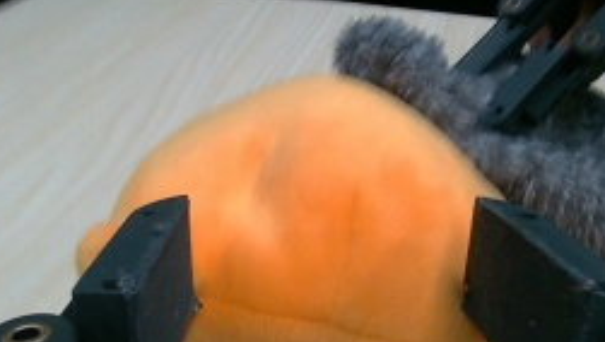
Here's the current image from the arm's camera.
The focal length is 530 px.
Seen from the camera, the surface at (529, 119) lies at a depth of 0.17 metres.
As far as I can tell, the surface at (251, 251) is 0.10 metres from the camera.
Of the two, the surface at (553, 314) and the surface at (232, 210), the farther is the surface at (232, 210).
